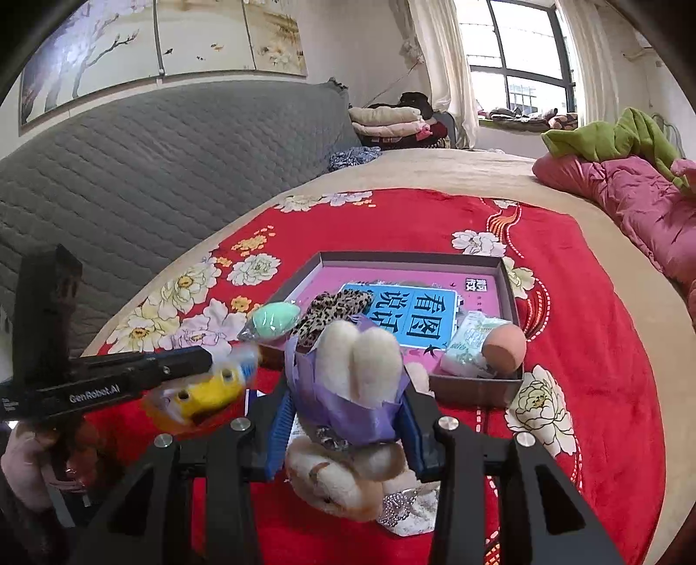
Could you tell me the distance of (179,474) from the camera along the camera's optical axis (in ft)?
0.18

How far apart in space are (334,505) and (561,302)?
365 millimetres

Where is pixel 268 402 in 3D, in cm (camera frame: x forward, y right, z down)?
(9.1, -2.8, 3.6)

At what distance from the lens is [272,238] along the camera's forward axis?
583 millimetres

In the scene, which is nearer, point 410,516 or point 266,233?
point 410,516

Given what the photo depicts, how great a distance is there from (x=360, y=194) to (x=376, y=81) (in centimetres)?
223.9

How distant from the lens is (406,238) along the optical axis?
1.606 feet

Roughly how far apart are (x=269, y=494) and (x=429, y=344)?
21.9 cm

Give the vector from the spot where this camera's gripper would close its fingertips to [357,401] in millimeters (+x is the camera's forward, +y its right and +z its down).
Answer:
(-38, 3, -1)

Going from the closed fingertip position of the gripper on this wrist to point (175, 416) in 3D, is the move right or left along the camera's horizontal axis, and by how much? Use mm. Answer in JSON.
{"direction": "left", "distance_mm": 118}

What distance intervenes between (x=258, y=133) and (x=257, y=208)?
1.163ft

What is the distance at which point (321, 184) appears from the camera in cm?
99.5

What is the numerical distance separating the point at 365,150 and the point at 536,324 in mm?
1530

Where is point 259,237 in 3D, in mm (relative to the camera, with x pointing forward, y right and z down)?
(590, -202, -157)

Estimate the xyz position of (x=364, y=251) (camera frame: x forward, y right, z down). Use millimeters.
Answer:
(427, 30, -85)

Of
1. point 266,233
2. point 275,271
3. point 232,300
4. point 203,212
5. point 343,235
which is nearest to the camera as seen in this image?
point 232,300

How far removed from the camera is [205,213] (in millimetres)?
715

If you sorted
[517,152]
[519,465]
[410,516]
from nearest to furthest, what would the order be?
[519,465], [410,516], [517,152]

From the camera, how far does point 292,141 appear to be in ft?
3.46

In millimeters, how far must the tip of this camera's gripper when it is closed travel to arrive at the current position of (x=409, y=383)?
38

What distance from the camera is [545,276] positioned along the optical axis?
326 mm

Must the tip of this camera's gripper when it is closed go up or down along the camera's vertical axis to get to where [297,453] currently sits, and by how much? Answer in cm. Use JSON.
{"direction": "down", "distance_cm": 3.1}

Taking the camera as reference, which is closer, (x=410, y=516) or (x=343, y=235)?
(x=410, y=516)

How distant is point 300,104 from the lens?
1090mm

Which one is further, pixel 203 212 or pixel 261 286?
pixel 203 212

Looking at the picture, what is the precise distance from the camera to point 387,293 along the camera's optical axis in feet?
1.21

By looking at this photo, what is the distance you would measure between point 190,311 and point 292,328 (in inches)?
9.31
